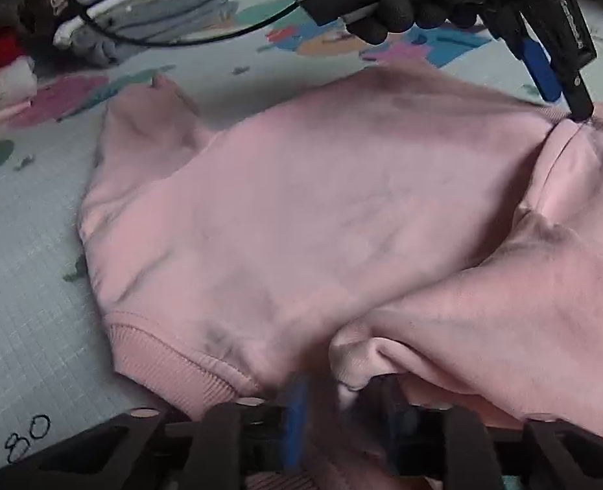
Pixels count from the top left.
What's the distance to pixel (487, 253) from the camera position, in mm? Roughly is fine. Format: JSON
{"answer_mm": 225}
What's the camera depth reading for pixel (571, 64), in mm? Roughly is fine. Format: JSON
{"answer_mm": 230}
Point to the pink sweatshirt, then give the depth in mm. Format: JSON
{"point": [297, 221], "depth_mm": 271}
